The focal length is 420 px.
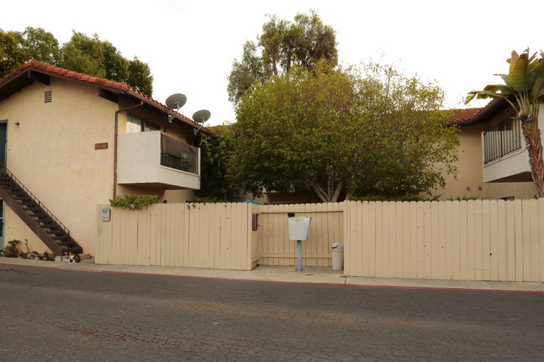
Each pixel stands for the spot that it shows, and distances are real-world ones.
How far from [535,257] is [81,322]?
32.0 ft

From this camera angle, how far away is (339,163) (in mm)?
15955

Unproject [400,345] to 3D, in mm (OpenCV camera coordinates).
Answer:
(1487, 1926, 4903)

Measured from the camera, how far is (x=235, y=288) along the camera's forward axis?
351 inches

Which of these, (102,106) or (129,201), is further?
(102,106)

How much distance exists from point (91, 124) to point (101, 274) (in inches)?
261

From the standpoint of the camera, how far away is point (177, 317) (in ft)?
20.1

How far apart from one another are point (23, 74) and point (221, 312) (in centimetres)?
1378

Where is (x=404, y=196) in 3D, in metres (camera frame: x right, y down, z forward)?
(4.89, 0.58, 16.00)

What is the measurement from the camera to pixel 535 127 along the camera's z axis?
12307 millimetres

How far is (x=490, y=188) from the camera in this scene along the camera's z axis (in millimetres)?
19090

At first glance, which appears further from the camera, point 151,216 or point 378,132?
point 378,132

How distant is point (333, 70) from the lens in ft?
60.4

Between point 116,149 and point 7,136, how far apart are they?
5.53m

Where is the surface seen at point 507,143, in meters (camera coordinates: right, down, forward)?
(7.89, -1.26, 14.87)

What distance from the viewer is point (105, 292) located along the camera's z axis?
316 inches

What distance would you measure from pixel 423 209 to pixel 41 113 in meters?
14.1

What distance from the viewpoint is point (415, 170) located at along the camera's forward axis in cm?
1697

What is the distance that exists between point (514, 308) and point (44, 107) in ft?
53.4

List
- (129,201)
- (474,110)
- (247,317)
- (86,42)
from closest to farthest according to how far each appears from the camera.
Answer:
(247,317), (129,201), (474,110), (86,42)

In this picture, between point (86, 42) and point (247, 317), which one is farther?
point (86, 42)

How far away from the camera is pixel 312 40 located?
91.4 feet

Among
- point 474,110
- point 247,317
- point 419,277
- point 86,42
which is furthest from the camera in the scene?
point 86,42
